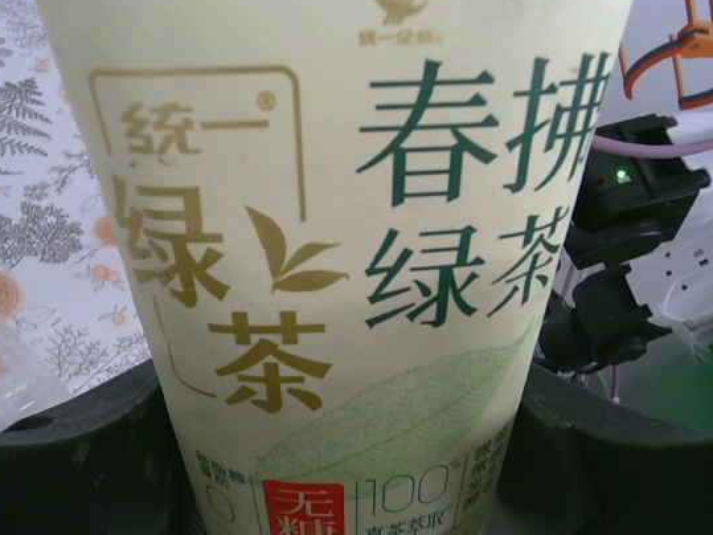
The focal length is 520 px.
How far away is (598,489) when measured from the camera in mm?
66

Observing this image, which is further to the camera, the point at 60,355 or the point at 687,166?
the point at 60,355

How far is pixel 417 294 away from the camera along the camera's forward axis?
60mm

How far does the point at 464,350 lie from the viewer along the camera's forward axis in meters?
0.067

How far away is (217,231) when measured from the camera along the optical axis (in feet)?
0.180

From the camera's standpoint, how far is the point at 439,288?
61mm

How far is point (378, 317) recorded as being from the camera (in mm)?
61

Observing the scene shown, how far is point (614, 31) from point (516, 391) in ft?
0.166

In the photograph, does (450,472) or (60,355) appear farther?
(60,355)

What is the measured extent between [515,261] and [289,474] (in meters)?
0.042

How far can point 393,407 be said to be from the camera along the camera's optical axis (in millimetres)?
68

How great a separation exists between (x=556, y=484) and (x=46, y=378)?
14.50 inches

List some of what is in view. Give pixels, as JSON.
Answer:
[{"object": "taller slim clear plastic bottle", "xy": [344, 207]}]

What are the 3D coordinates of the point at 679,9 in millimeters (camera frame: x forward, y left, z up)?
(638, -395, 315)

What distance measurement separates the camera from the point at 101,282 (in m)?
0.401

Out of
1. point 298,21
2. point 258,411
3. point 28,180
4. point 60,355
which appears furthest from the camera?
point 28,180

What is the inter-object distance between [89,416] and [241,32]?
0.189ft

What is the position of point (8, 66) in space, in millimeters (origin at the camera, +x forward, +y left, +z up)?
(453, 316, 182)
